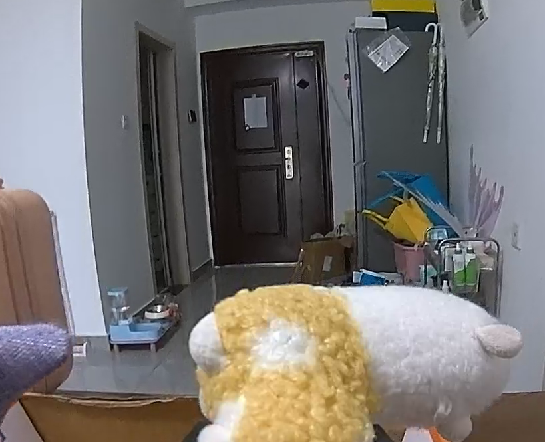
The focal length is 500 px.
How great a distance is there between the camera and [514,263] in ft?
5.231

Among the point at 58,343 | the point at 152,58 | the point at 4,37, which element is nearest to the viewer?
the point at 58,343

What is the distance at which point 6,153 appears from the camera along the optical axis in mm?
2621

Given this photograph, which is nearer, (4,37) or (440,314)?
(440,314)

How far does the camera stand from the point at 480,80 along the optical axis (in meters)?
1.966

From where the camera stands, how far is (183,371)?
97.46 inches

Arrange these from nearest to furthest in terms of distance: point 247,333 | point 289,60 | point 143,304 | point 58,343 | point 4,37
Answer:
point 247,333 → point 58,343 → point 4,37 → point 143,304 → point 289,60

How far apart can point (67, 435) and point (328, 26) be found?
4.560m

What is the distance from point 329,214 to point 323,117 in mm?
921

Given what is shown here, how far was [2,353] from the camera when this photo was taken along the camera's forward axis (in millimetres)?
160

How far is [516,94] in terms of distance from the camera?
4.994 feet

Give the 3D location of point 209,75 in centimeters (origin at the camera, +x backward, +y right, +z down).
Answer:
(-464.2, -60.0, -142.5)

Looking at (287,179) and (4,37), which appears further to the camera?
(287,179)

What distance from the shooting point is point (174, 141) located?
3.937 m

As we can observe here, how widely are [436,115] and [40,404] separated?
8.986ft

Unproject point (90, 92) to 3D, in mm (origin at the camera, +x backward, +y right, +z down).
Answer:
(-2637, -1025, -764)

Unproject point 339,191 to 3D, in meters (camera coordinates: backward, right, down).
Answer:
(-4.625, 0.623, -0.287)

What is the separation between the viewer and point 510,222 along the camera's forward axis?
1659 millimetres

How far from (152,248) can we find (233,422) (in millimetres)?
3511

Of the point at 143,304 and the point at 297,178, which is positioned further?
the point at 297,178

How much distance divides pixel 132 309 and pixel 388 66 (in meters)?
2.192

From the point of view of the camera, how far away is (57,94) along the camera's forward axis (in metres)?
2.542

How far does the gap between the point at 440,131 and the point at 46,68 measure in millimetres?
2261
